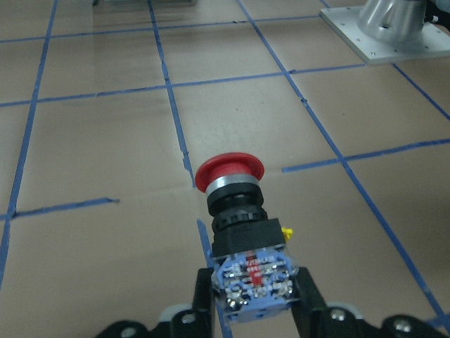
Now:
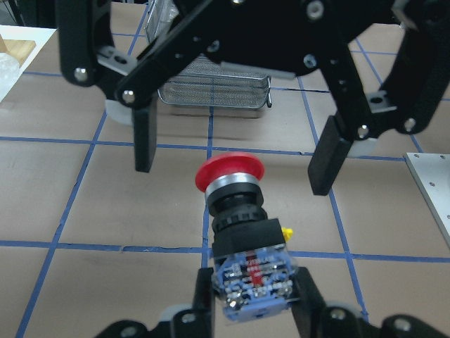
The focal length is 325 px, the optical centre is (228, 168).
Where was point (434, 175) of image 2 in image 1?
[343, 18]
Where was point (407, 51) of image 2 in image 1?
moved
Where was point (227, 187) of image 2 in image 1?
moved
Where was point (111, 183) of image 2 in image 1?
[71, 60]
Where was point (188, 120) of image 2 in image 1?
[130, 13]
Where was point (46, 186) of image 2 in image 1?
[10, 70]
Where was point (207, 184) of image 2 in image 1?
moved
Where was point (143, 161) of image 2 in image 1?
moved
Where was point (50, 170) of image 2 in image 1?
[11, 60]
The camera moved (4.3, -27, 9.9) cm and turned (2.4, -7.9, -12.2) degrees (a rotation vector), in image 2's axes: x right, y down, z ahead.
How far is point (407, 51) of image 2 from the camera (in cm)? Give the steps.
Same point in image 1: it moved, so can't triangulate
Depth ≈ 13.2 cm
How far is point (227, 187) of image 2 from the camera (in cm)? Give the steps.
Same point in image 1: it moved, so can't triangulate
Depth ≈ 17.3 cm
